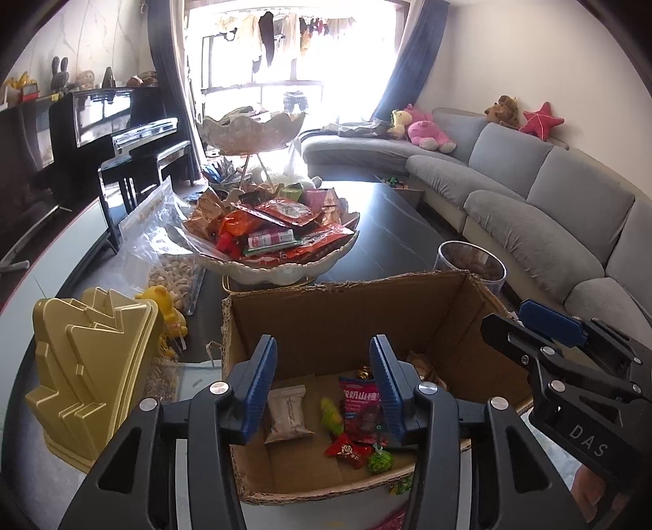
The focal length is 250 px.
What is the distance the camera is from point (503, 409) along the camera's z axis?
58 mm

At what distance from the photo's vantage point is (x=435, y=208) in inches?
54.98

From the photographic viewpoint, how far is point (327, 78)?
2965 millimetres

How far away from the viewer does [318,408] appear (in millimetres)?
252

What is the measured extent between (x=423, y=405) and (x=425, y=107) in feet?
9.730

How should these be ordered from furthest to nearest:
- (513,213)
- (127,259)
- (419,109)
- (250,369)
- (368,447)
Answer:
1. (419,109)
2. (513,213)
3. (127,259)
4. (368,447)
5. (250,369)

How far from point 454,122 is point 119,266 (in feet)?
9.298

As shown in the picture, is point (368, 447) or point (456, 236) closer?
point (368, 447)

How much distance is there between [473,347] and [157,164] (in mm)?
1921

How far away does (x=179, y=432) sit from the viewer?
61mm

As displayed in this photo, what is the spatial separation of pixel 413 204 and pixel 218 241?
146.7cm

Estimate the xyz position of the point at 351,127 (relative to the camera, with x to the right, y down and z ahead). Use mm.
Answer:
(228, -1176, 1708)

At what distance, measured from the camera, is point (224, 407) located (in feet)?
0.228

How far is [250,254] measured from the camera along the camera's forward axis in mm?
331

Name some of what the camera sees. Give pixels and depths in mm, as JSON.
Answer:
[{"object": "white tiered bowl", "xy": [281, 269], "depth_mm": 291}, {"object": "open cardboard box", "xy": [359, 322], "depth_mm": 230}, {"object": "beige packet", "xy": [287, 414], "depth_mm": 220}]

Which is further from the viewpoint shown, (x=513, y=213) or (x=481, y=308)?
(x=513, y=213)

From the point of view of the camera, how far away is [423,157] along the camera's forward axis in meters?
1.448

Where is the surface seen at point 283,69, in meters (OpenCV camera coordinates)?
(-0.595, -3.167, 2.814)
